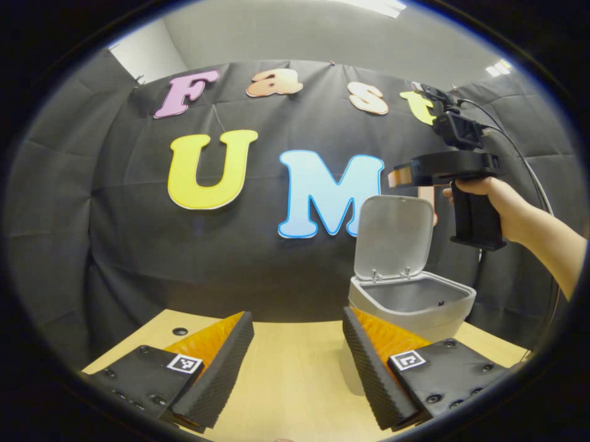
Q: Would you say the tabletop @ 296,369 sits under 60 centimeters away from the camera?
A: yes
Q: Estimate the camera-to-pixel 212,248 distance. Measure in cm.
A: 63.7 centimeters
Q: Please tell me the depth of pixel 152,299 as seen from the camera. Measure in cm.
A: 60.4 centimeters
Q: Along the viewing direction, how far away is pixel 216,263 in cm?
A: 63.8 centimeters
